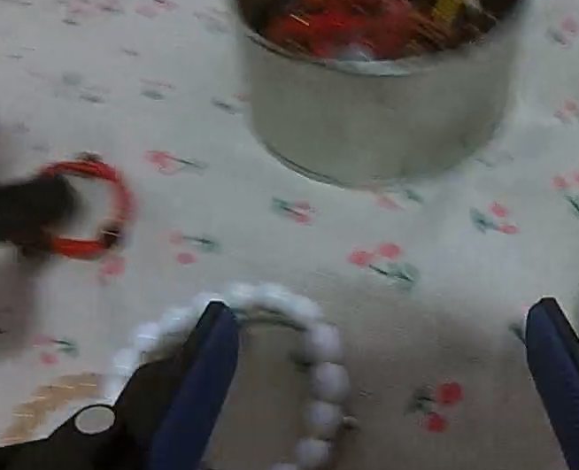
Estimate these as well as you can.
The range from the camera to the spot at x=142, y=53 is 8.6 in.
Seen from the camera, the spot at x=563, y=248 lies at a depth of 5.2 in.
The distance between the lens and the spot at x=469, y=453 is 4.7 in.
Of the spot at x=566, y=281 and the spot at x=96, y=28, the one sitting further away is the spot at x=96, y=28.
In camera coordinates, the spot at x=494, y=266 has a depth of 5.4 in.
